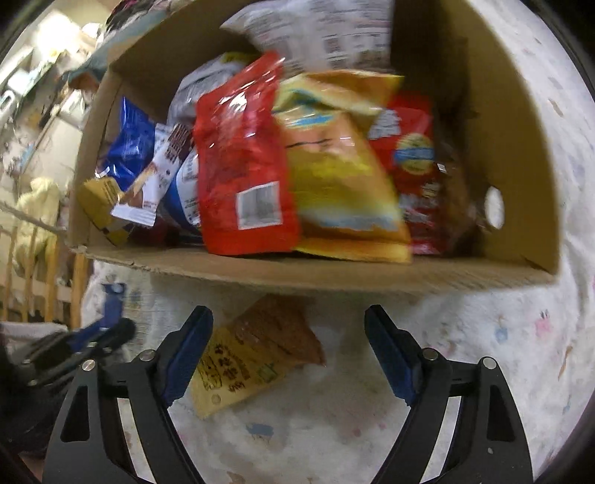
How far off is point (190, 65) from whoever took this picture?
A) 23.0 cm
B) 15.1 cm
C) 9.9 cm

B

Could you estimate how far point (245, 140) is from the camera?
A) 9.0 cm
B) 4.5 cm

A

Can you tell how far point (136, 318) is from the camera?
A) 5.5 cm
B) 18.5 cm
C) 10.1 cm

B

